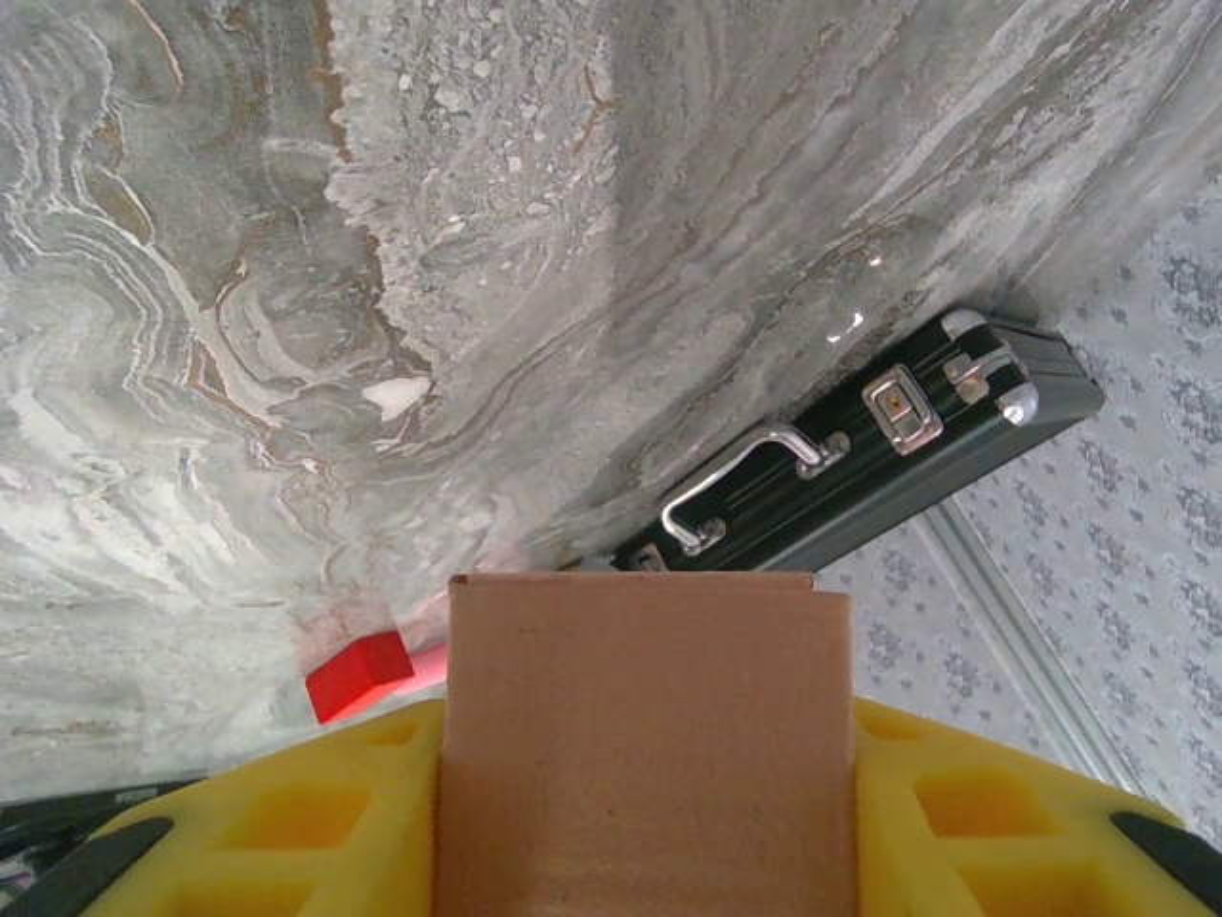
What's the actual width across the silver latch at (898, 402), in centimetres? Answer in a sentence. A gripper closing on the silver latch at (898, 402) needs an opening of about 2.6 centimetres.
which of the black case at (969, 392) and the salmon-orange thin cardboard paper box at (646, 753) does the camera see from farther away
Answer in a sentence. Looking at the black case at (969, 392) and the salmon-orange thin cardboard paper box at (646, 753), the one further back is the black case.
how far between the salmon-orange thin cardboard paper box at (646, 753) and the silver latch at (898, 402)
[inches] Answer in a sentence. The actual distance between the salmon-orange thin cardboard paper box at (646, 753) and the silver latch at (898, 402) is close to 13.1 inches.
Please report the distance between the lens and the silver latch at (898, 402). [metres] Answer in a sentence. From the viewpoint of this photo, the silver latch at (898, 402) is 0.372 metres away.
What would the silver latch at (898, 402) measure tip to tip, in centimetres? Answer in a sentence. The estimate for the length of the silver latch at (898, 402) is 4.0 centimetres.
